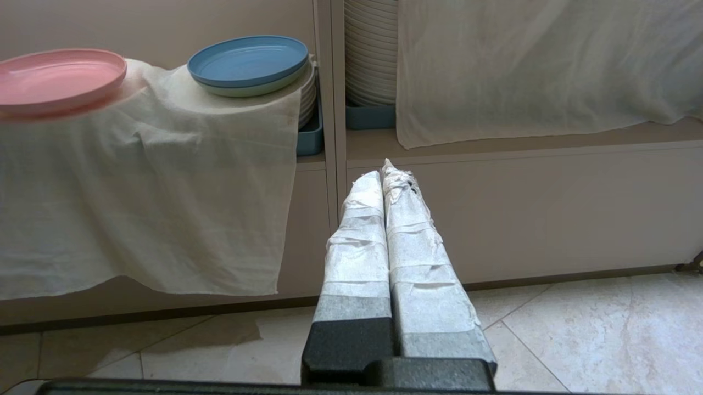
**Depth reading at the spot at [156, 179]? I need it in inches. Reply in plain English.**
20.3 inches or so.

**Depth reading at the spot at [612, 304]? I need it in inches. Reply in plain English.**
31.4 inches or so.

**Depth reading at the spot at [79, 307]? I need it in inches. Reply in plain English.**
28.5 inches or so.

